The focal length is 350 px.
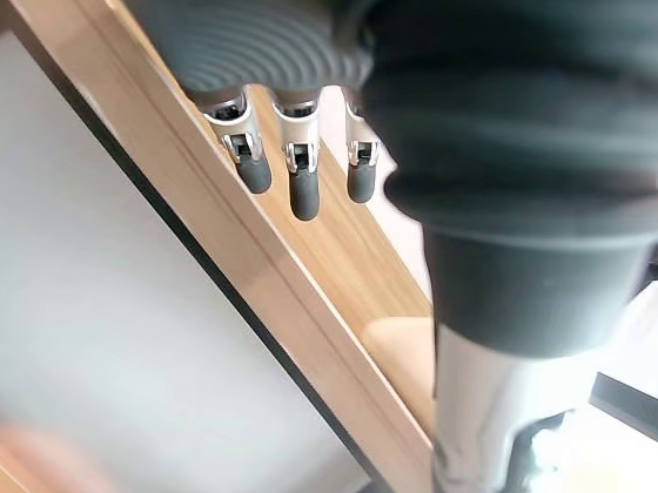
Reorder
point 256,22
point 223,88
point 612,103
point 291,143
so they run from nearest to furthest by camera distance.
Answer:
point 612,103 < point 256,22 < point 223,88 < point 291,143

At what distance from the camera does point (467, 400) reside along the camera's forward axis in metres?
0.065

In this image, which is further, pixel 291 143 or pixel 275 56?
pixel 291 143

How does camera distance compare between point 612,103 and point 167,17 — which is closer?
point 612,103

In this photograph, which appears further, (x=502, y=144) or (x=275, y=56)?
(x=275, y=56)

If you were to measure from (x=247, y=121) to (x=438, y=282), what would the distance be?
8.6cm

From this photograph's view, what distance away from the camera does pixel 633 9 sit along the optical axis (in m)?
0.037

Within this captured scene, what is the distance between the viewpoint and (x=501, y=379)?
59 mm

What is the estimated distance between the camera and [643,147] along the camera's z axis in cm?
4.3

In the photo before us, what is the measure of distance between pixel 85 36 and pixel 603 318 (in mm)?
166

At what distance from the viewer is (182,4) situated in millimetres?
60

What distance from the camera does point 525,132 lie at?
0.045 m

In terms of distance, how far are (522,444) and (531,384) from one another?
14mm

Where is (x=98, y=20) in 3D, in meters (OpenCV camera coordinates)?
(-0.078, -0.076, 0.124)

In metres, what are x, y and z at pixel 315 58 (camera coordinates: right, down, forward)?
(-0.002, -0.034, 0.066)

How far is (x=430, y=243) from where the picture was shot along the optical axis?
0.061 m

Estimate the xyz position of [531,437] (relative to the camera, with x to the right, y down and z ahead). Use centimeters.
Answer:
(3.6, 3.4, 6.2)

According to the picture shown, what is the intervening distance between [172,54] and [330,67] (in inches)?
1.31

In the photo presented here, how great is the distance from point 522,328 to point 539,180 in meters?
0.023

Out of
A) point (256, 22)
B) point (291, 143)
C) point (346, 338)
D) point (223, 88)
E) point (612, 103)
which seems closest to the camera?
point (612, 103)

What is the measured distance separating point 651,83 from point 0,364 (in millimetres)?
378

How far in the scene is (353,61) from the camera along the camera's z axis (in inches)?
2.47

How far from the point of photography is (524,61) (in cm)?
4.3
